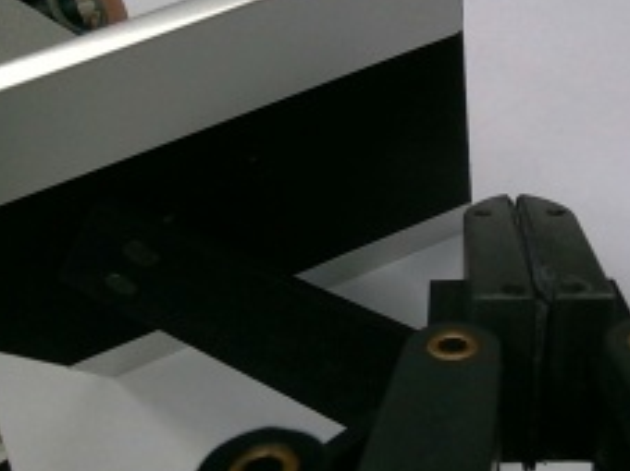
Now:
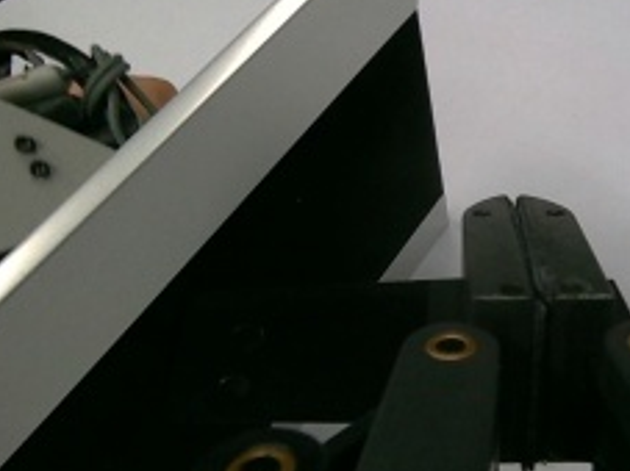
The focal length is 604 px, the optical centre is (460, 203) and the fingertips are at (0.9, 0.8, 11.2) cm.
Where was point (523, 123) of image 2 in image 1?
[505, 132]
